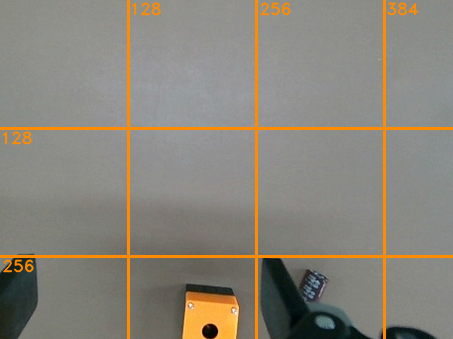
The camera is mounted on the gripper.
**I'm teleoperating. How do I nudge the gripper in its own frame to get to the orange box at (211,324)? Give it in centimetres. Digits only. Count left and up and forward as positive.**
(-6, -25, +33)

